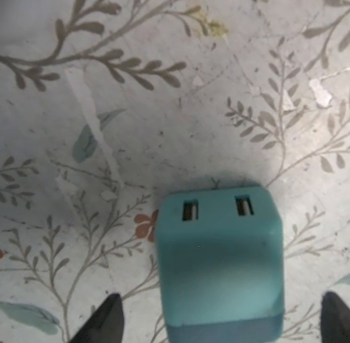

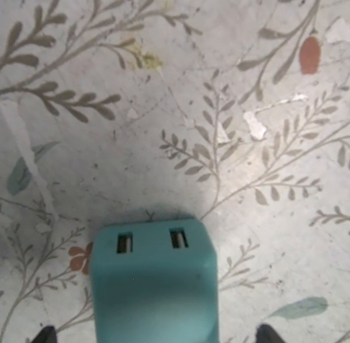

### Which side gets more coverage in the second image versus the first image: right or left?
Right.

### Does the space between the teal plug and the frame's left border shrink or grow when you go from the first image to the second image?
Shrink.

